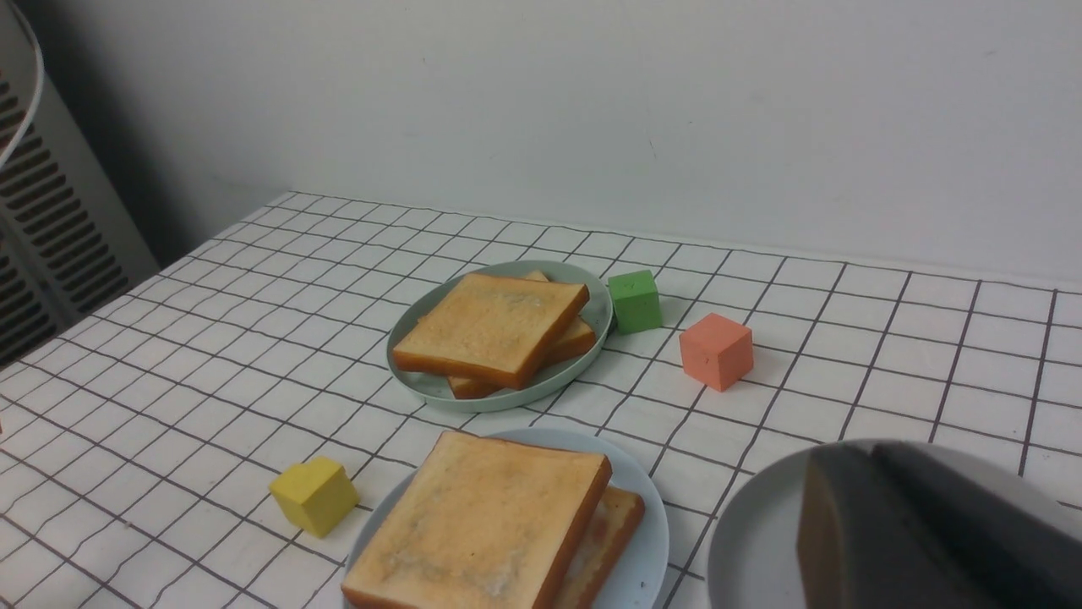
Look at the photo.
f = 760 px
- Give the depth of the yellow block @ (314, 491) relative to the camera.
- Roughly 48 cm
- Determine the physical width of the yellow block @ (314, 491).
- Roughly 5 cm
- what is distance of the grey plate @ (753, 569) to the camera
- Roughly 41 cm
